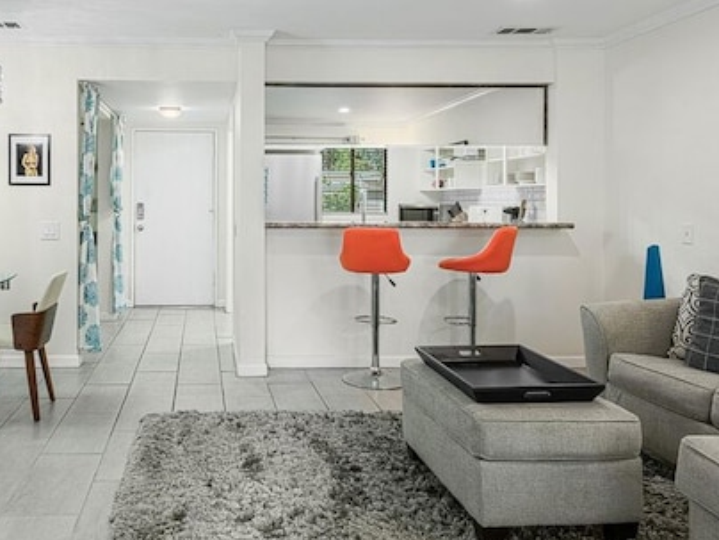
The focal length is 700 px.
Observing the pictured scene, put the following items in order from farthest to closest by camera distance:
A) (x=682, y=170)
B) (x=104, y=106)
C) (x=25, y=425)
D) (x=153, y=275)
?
(x=153, y=275), (x=104, y=106), (x=682, y=170), (x=25, y=425)

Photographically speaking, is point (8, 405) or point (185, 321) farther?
point (185, 321)

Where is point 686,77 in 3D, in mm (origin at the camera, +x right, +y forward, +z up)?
(2023, 4531, 1204)

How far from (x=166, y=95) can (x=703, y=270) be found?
171 inches

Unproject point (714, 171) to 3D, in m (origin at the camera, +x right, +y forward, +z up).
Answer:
(2.08, 4.32, 0.58)

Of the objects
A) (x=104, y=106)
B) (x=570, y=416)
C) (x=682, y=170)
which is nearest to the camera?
(x=570, y=416)

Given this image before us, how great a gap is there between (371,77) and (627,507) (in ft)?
11.9

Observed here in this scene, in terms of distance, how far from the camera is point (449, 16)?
4.60 meters

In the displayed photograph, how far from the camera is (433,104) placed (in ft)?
17.7

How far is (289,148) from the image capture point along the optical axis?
5.27 meters

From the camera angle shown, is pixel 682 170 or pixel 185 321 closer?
pixel 682 170

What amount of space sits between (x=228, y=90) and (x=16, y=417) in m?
3.05

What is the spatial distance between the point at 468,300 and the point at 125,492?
310 centimetres

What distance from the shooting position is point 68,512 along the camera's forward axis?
2671mm

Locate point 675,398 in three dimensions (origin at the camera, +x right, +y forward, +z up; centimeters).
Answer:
(133, 313, -54)

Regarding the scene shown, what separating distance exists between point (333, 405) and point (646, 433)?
1712 mm

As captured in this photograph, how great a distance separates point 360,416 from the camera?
3.94m

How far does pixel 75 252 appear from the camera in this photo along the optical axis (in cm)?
503

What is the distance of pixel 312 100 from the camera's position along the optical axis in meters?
5.24

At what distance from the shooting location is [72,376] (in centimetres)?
484

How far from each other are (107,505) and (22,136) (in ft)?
10.6

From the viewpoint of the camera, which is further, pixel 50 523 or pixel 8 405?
pixel 8 405

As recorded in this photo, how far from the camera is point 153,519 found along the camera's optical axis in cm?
255
